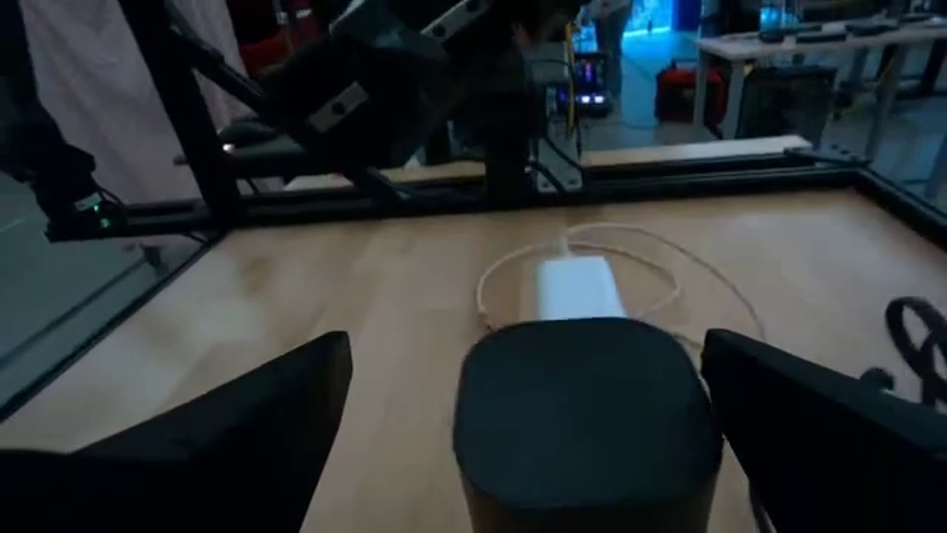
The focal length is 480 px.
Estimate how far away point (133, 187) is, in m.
2.227
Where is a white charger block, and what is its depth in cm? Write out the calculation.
Position in the image: (577, 289)
Edge pixels: (538, 289), (616, 285)
Span in pixels = sqrt((616 - 538)^2 + (289 - 285)^2) = 78 px
Real span ≈ 2.5 cm
Distance from the camera = focal length * real span / span in pixels = 480 * 2.5 / 78 = 15.4 cm
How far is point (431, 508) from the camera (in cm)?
25.0
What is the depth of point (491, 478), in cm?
9.0
